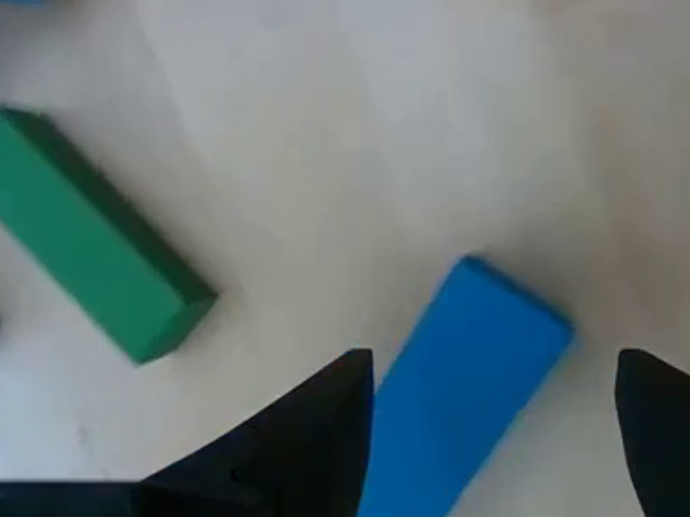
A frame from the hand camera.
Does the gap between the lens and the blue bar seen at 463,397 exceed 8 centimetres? yes
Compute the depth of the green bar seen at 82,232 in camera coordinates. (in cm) 15.9 centimetres
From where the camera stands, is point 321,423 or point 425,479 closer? point 321,423
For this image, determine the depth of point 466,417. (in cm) 13.0 centimetres
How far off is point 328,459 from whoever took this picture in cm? 7.5 centimetres
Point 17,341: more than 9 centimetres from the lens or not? yes
